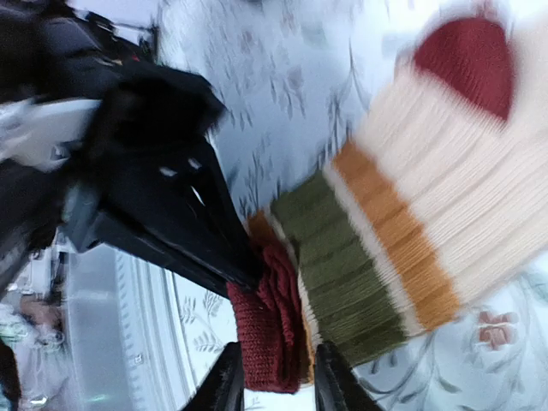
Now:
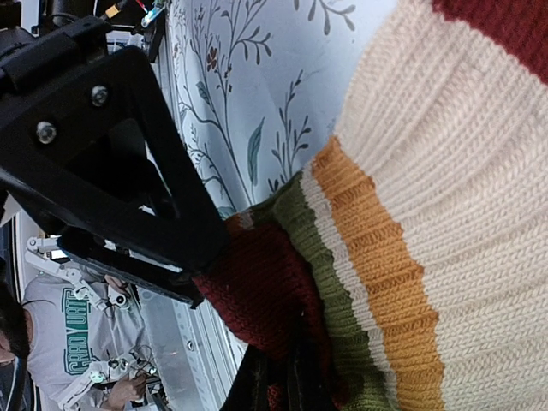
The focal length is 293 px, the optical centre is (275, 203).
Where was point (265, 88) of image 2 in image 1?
[246, 146]
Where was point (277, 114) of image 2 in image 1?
[253, 161]
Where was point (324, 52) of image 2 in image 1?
[288, 127]
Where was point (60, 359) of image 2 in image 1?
out of view
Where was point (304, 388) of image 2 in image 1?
on the gripper
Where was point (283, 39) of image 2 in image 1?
[263, 118]
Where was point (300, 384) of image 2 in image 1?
on the gripper
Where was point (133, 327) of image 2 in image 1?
[55, 376]
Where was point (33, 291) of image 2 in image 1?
out of view
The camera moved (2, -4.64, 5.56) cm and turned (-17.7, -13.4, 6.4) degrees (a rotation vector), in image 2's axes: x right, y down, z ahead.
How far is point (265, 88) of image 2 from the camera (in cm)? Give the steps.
Same point in image 1: (246, 146)
Lens distortion: too large to triangulate
Depth ~ 11.2 cm
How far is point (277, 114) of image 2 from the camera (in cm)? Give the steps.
Same point in image 1: (253, 161)
Lens distortion: small
Corrected for the turn = (253, 161) rotated by (17.7, 13.4, -6.4) degrees = (313, 59)
Parallax in y = 59 - 114 = -55 px
Pixels from centre = 59 - 203 = -144 px
Depth = (focal length * move down - pixels from centre * move ahead) / parallax = (293 * (-4.64) - (-144) * 5.56) / (-55) = (-1359.52 - (-800.64)) / (-55) = -558.88 / (-55) = 10.2 cm
